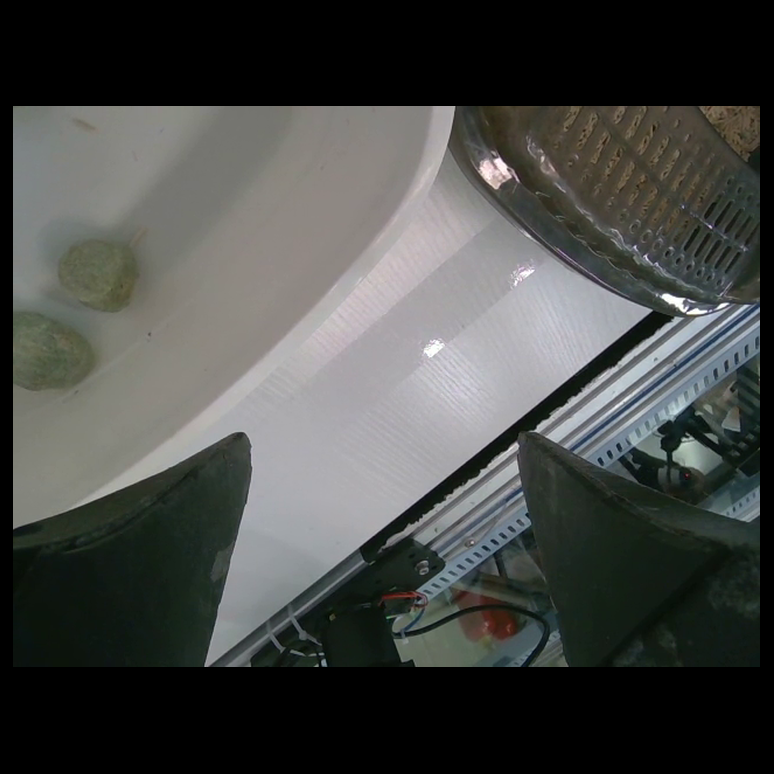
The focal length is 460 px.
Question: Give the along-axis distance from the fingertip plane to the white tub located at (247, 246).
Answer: Still 0.096 m.

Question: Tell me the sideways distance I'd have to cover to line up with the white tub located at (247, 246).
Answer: For the white tub located at (247, 246): 0.060 m to the left.

